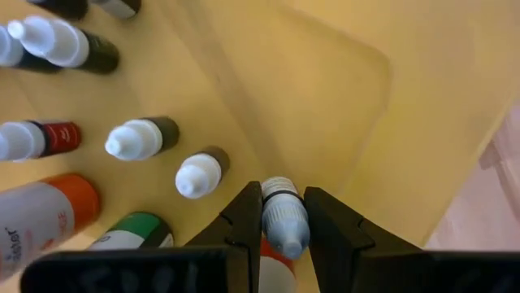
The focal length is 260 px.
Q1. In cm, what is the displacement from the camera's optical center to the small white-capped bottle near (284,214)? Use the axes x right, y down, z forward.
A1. (0.8, 2.2, 8.8)

